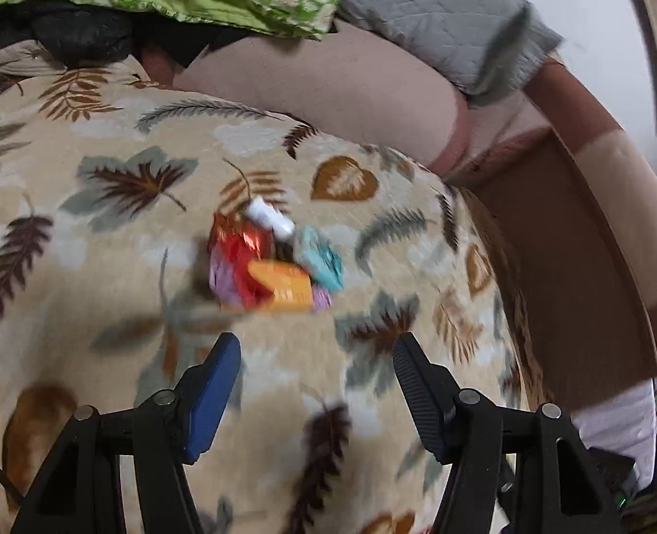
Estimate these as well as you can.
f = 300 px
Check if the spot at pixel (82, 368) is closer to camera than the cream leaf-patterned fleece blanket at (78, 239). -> yes
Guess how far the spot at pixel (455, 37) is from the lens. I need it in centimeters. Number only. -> 50.4
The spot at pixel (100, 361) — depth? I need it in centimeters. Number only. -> 19.2
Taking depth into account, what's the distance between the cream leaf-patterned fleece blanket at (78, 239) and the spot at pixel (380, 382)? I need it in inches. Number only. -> 14.9
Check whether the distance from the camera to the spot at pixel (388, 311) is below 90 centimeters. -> yes
